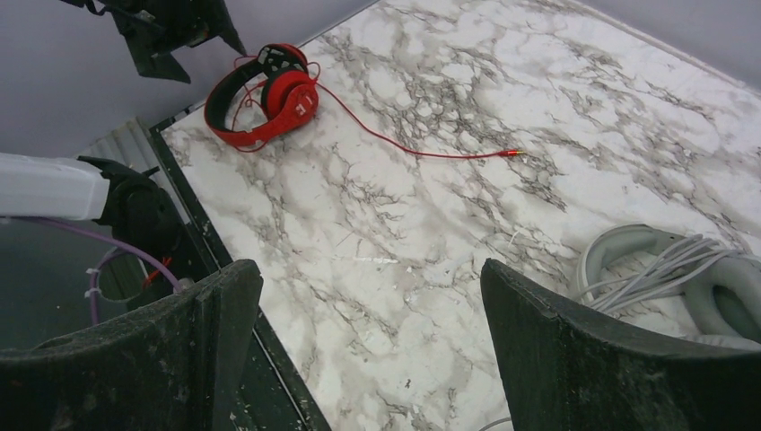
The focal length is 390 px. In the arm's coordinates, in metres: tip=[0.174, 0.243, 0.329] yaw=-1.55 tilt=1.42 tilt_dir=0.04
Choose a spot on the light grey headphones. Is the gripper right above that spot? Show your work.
Light grey headphones: at (709, 273)
Going straight down, the gripper lands at: (420, 387)
Error right in the picture ≈ 0.289 m
Error up in the picture ≈ 0.085 m
Picture right, in the arm's axes = (cos(yaw), sin(yaw)) = (cos(-1.55), sin(-1.55)) = (0.021, -1.000)
Picture up, in the arm's axes = (-sin(yaw), cos(yaw)) = (1.000, 0.021)
Move = error right × picture right + error up × picture up = 0.289 × (0.021, -1.000) + 0.085 × (1.000, 0.021) = (0.091, -0.287) m
Goal = tip + move = (0.174, 0.243) + (0.091, -0.287) = (0.265, -0.044) m
Length of the move = √(0.091² + (-0.287)²) = 0.301 m
Lined up (within 0.02 m)? 0.301 ≥ 0.02, so no
